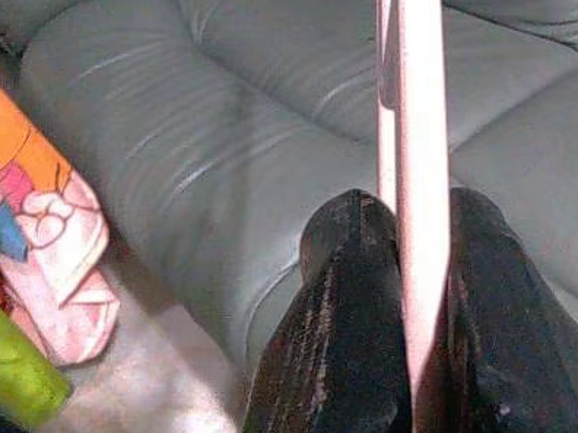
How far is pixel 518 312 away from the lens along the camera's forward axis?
2.43 inches

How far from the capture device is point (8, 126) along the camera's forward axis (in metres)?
0.55

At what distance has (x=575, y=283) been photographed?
449 mm

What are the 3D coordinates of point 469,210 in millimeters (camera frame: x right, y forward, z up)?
(25, 78, 1)

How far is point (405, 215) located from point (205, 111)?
0.58 meters

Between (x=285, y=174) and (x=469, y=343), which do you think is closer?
(x=469, y=343)

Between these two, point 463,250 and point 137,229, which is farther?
point 137,229

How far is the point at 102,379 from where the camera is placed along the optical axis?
0.92 m

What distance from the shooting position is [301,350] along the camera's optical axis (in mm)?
63

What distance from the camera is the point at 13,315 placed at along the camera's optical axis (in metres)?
0.66

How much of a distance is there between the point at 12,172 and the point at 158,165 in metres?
0.13

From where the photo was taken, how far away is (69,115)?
0.68m

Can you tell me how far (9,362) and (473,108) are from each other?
57.5cm

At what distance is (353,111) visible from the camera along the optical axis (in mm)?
623

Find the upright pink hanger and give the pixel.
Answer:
(413, 51)

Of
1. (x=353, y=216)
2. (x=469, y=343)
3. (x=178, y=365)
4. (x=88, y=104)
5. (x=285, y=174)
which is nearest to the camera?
(x=469, y=343)

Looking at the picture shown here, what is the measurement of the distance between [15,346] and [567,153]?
613 mm

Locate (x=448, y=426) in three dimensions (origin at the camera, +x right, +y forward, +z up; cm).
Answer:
(1.8, 6.6, -2.4)
